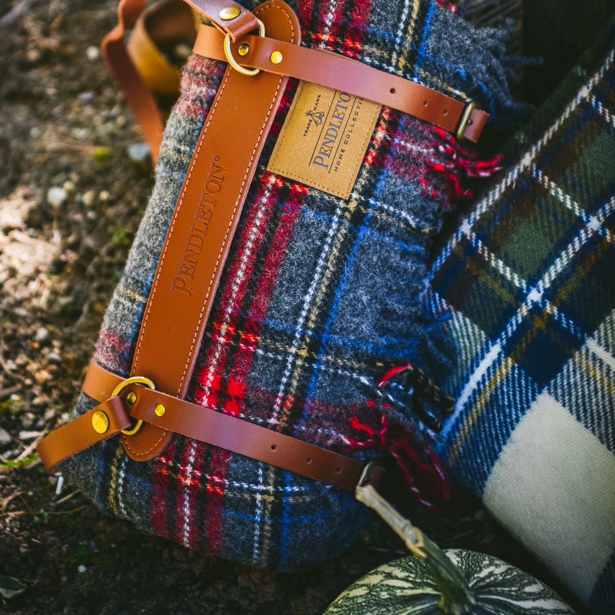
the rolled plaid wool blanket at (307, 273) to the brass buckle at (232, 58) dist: 134 mm
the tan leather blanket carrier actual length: 274 mm
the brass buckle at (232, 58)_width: 33 mm
